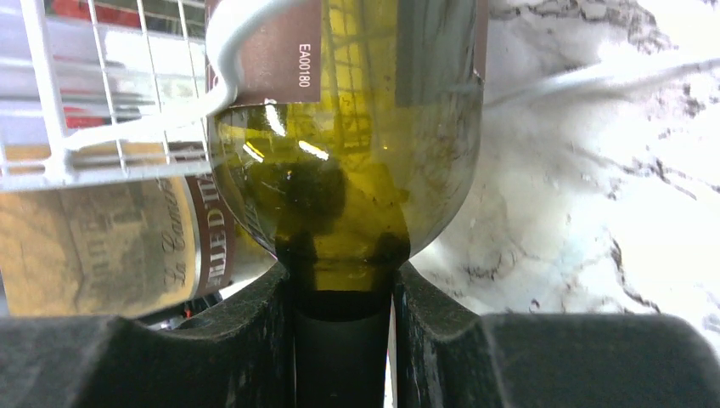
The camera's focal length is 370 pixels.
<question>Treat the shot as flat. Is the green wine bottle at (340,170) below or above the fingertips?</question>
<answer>above</answer>
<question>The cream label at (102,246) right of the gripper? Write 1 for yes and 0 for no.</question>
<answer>0</answer>
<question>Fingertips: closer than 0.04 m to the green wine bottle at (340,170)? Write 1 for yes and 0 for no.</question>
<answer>0</answer>
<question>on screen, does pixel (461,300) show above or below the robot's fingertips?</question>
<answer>below</answer>
